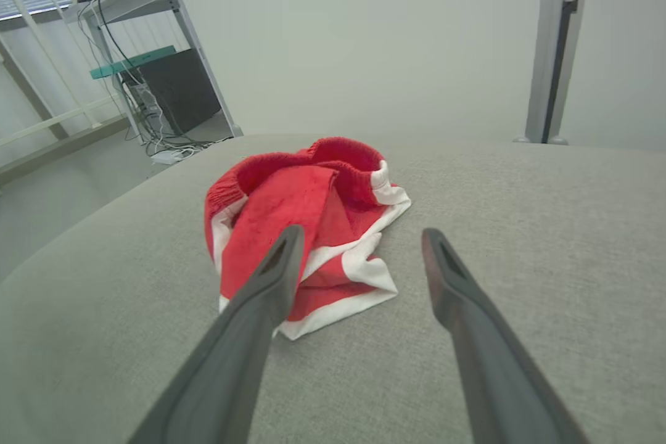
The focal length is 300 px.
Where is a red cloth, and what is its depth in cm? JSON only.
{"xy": [322, 189], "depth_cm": 22.5}
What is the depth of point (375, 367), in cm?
18.0
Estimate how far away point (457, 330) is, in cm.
7.7
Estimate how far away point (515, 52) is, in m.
0.545
